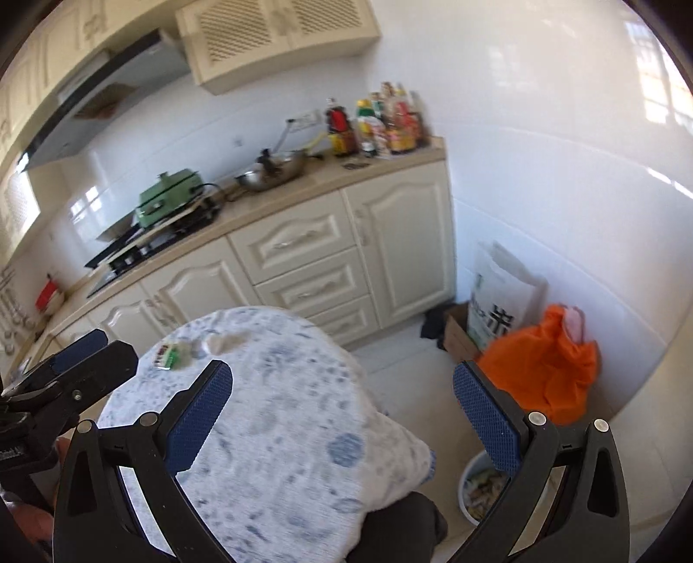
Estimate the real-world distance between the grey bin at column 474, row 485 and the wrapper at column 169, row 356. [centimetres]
86.8 cm

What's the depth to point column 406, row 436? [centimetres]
30.2 cm

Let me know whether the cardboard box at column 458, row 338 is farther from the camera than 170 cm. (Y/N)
N

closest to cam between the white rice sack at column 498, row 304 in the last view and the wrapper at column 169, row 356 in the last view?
The wrapper

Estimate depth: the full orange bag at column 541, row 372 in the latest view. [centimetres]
50.7 cm

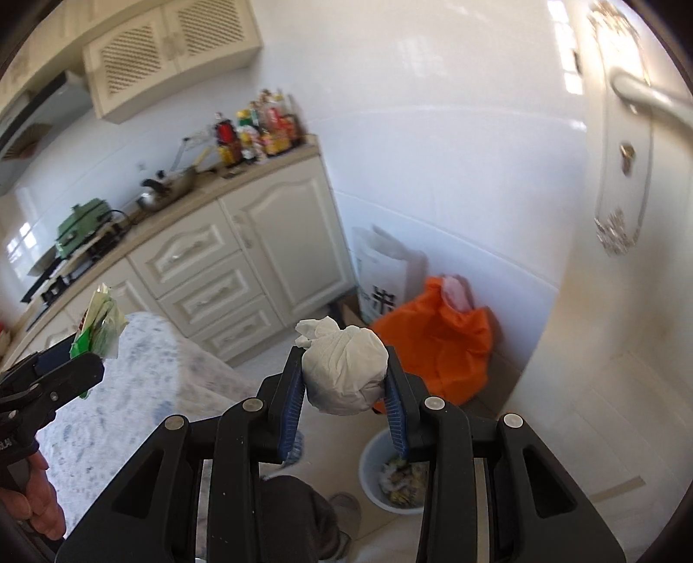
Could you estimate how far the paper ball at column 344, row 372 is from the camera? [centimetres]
10.5 cm

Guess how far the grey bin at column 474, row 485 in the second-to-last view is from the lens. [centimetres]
55.6 cm

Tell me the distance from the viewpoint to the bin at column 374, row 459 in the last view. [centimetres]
58.3 cm

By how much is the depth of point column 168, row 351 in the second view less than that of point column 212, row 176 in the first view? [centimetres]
79.6 cm

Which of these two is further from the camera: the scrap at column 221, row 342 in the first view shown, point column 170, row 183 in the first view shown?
Point column 170, row 183 in the first view shown

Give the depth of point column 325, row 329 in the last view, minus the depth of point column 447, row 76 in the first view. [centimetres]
-44.5 cm

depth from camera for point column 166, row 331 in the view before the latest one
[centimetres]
89.3 cm

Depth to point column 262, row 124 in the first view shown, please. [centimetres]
106.7 cm

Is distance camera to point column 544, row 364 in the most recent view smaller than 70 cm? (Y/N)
Y

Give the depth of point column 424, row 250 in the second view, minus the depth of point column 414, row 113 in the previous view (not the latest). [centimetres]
-11.4 cm

